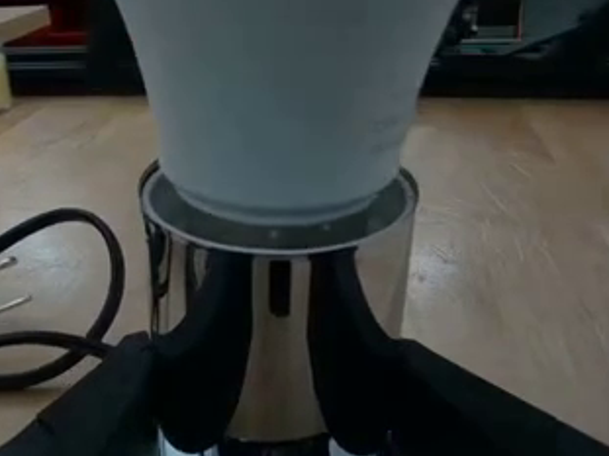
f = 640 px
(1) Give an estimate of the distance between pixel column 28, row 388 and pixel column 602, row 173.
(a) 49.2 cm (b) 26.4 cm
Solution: b
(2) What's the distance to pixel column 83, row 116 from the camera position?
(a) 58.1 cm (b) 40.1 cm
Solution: b
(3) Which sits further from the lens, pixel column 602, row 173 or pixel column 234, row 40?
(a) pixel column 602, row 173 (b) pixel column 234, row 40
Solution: a
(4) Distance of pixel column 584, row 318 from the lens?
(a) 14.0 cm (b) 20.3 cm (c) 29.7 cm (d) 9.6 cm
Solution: b
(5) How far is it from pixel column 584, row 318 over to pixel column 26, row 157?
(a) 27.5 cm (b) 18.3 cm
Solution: a
